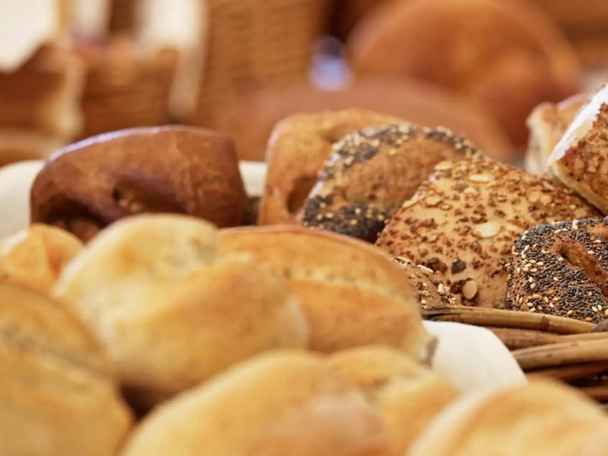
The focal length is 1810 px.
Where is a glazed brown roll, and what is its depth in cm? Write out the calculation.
Pixel: (140, 180)
Endpoints: (32, 191), (238, 169)
Span in the image = sqrt((238 - 32)^2 + (191 - 169)^2) = 207 px
Actual span: about 8.7 cm
Distance from the camera = focal length * actual span / span in the image = 1810 * 8.7 / 207 = 76.1 cm
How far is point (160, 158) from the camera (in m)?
0.762
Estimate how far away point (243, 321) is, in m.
0.540
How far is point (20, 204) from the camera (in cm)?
77.9
